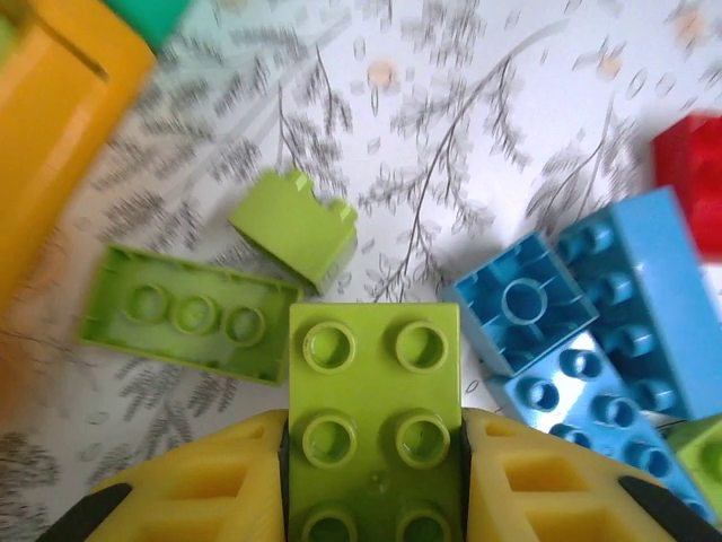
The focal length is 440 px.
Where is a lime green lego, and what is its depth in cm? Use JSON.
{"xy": [375, 412], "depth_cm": 7.9}
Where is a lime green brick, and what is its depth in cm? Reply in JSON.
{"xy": [307, 236], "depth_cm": 12.1}
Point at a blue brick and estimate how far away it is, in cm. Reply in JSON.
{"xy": [522, 304], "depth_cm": 13.4}
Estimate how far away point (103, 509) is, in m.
0.057
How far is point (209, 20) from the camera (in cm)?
16.7
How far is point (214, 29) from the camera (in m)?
0.166
